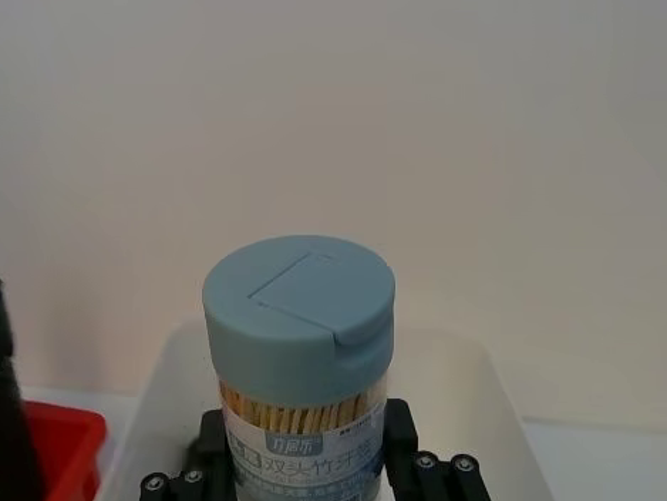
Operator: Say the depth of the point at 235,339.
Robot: Approximately 11.5 cm.
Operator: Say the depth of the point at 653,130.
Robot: Approximately 34.0 cm.
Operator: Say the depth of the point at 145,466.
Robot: Approximately 27.7 cm.
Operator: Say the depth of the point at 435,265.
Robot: Approximately 38.6 cm.
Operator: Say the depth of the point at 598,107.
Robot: Approximately 33.4 cm.
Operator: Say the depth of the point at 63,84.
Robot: Approximately 33.6 cm.
